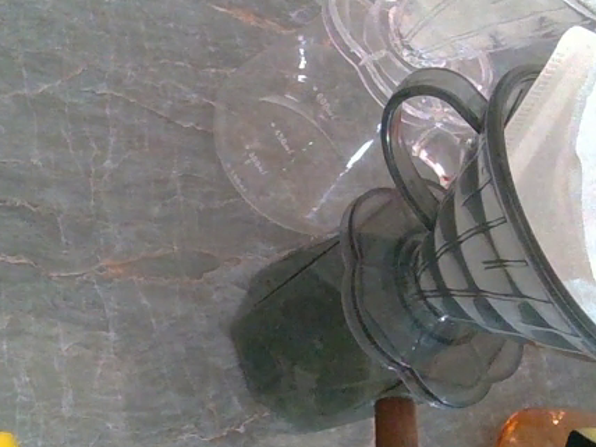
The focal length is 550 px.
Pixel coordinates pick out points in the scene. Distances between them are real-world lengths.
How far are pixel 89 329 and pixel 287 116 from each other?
190 millimetres

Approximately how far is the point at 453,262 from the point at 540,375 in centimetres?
27.4

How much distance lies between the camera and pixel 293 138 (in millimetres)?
356

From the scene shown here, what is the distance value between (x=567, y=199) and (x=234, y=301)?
0.18 metres

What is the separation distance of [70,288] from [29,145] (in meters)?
0.07

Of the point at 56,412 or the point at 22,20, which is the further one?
the point at 22,20

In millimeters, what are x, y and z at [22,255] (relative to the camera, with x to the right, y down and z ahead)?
(-120, 14, 235)

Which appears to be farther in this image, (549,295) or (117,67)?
(117,67)

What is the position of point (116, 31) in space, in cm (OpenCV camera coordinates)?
(-10.3, -10.9, 31.4)

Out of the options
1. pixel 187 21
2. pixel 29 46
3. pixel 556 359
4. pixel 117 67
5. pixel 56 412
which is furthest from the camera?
pixel 556 359

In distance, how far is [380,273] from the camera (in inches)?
8.16

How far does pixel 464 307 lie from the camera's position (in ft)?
0.59

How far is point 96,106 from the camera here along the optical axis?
287 mm

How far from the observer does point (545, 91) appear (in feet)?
0.52

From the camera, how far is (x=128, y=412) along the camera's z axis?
231mm

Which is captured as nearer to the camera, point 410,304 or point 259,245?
point 410,304

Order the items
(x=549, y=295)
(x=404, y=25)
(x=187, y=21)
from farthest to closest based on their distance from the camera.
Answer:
1. (x=187, y=21)
2. (x=404, y=25)
3. (x=549, y=295)

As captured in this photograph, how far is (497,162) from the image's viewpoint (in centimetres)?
14.7

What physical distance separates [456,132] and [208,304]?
0.14 meters

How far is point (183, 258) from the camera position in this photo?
0.28m

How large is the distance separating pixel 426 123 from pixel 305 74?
16.4 cm

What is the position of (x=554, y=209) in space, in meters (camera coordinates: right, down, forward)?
(0.063, -0.003, 0.137)

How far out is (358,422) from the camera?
0.960 feet
